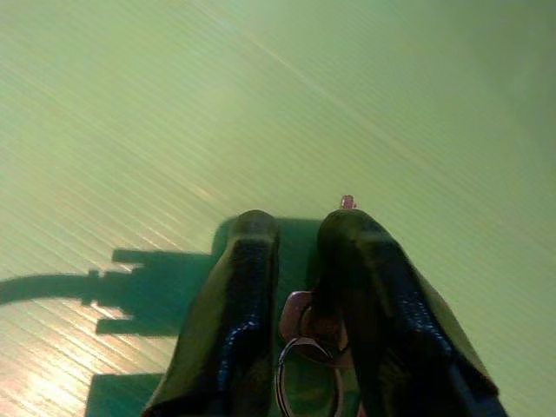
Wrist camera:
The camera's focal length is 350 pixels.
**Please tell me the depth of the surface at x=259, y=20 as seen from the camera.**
0.137m

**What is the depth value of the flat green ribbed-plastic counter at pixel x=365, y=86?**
0.141m

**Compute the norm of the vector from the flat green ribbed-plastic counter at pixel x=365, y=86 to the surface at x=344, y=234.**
0.075m

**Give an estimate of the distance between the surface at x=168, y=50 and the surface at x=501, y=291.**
0.150m

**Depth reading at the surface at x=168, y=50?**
0.125m

